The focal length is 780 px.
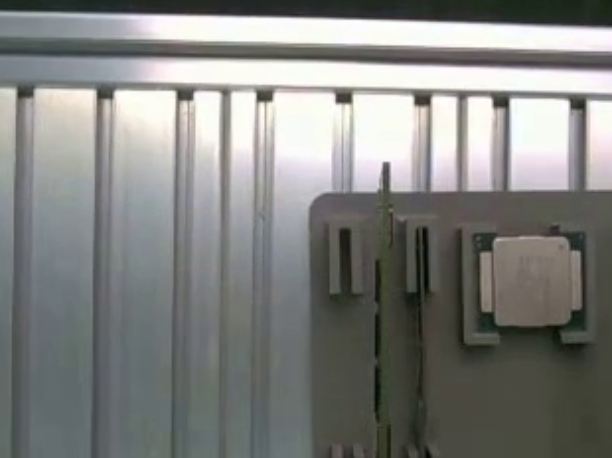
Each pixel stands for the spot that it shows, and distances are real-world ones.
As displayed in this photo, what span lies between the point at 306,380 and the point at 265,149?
117 millimetres

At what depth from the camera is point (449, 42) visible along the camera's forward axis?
0.40 m

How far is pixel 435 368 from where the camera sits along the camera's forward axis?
375 mm

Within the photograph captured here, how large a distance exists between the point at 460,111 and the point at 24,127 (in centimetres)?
21.9

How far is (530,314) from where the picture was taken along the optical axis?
0.36m

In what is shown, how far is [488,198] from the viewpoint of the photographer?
0.39m

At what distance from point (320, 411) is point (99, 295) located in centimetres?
12.3

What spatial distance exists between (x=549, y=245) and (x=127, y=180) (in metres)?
0.21

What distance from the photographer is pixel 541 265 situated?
36.6 centimetres

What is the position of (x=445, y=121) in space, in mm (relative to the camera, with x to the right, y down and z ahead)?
(71, -54, 395)

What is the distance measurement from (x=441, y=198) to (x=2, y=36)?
231mm

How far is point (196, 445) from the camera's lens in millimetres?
380

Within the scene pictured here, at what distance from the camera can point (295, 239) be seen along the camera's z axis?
0.39 m

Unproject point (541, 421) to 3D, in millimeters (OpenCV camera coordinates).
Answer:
(117, 95, 373)

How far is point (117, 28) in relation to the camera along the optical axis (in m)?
0.40

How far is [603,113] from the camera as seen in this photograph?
394mm

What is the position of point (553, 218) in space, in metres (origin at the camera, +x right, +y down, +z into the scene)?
(0.123, -0.005, 0.383)

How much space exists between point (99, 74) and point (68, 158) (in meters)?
0.04
